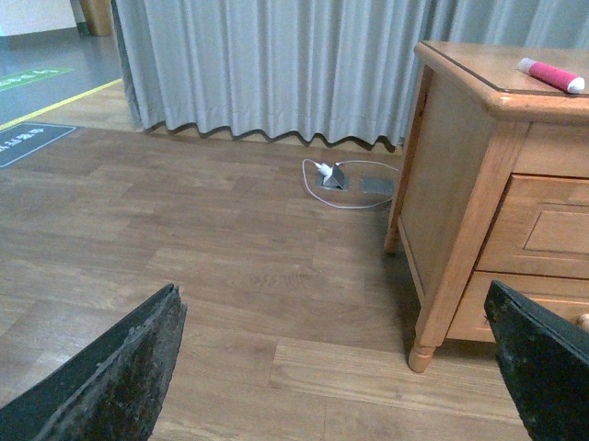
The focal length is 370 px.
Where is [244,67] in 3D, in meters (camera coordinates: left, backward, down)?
(0.205, -1.505, -0.651)

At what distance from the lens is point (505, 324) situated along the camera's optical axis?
89 mm

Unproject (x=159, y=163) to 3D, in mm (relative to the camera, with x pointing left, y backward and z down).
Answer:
(522, -1420, -242)

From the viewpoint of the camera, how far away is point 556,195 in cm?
44.9

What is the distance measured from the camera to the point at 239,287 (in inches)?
34.65

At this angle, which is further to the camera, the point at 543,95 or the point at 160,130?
the point at 160,130

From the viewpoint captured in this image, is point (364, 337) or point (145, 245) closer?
point (364, 337)

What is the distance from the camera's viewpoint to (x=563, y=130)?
0.399 meters

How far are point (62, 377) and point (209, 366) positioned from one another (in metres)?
0.684

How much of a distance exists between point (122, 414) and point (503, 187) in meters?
0.491

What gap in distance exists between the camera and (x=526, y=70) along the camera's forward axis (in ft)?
1.526

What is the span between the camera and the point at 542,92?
383 mm

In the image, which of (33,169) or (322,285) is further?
(33,169)

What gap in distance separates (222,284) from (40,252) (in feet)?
1.641

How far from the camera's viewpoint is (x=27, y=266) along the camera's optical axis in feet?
2.976

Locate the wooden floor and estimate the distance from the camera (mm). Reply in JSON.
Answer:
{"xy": [183, 239], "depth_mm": 1022}

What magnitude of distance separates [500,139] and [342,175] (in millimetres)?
997

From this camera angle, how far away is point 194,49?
1463 mm
